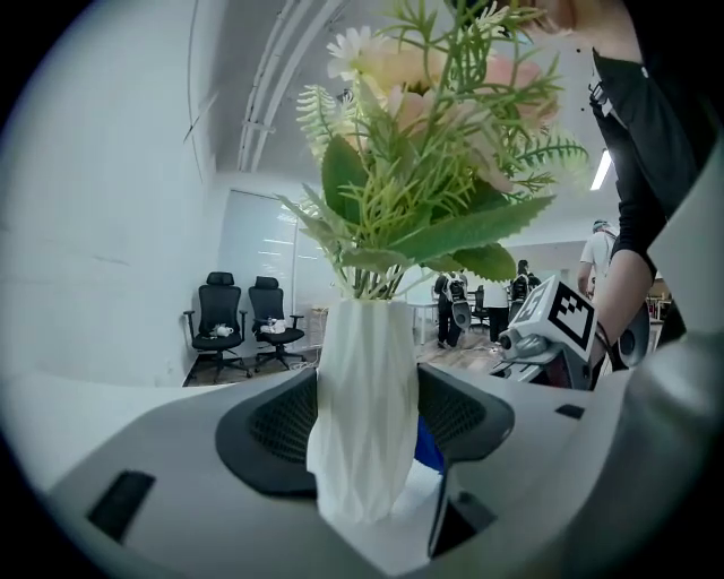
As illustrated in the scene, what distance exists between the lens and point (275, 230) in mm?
2252

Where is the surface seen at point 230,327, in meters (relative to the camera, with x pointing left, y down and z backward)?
(1.548, 0.472, -1.660)

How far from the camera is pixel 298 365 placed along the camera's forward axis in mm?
1920

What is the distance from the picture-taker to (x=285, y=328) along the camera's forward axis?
2100mm

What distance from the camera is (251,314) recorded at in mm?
1973

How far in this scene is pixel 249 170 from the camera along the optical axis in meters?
1.913

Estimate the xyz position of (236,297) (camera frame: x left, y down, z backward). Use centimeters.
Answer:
(153.1, 13.7, -178.8)

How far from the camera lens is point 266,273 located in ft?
7.184

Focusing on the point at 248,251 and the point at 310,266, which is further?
the point at 310,266

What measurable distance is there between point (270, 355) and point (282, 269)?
3.915ft

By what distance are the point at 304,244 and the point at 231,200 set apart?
1.232m

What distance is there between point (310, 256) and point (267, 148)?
1876 millimetres

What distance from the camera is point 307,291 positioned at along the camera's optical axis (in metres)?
2.582

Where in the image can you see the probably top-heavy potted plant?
(362, 363)

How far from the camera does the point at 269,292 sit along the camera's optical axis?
82.51 inches

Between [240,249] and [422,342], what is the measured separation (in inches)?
130.25

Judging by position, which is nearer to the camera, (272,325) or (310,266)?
(272,325)
